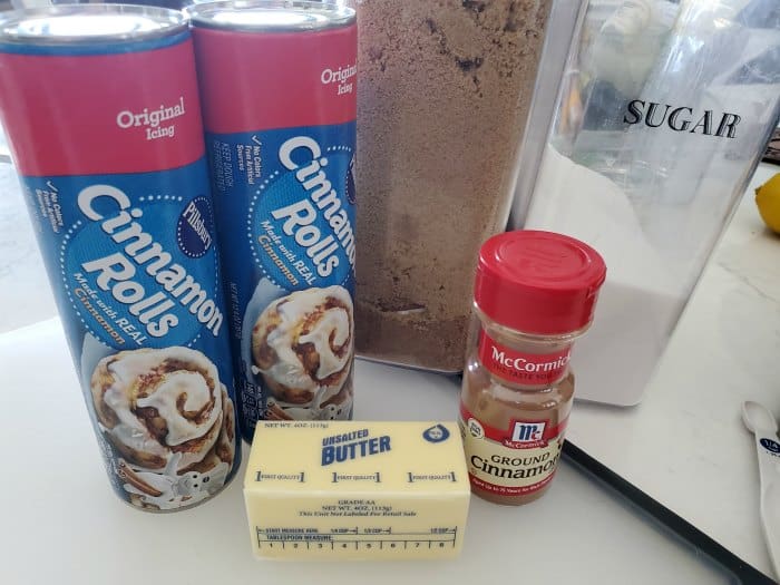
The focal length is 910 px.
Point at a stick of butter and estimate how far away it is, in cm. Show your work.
Position in the image: (356, 490)
Edge pixels: (244, 488), (469, 490)
Apparent size = sqrt((469 - 244)^2 + (490 - 488)^2) = 225 px
Real size ≈ 8.7 cm
Distance from the camera = focal length * real size / apparent size = 910 * 8.7 / 225 = 35.2 cm
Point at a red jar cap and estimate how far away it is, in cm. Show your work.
Position in the image: (538, 281)
Edge pixels: (477, 275), (598, 288)
Apparent size = sqrt((598 - 477)^2 + (288 - 275)^2) = 122 px
Real size ≈ 4.6 cm
Distance from the camera = focal length * real size / apparent size = 910 * 4.6 / 122 = 34.3 cm
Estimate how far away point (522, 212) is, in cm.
42.4
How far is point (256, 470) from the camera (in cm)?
35.2
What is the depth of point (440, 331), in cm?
44.8
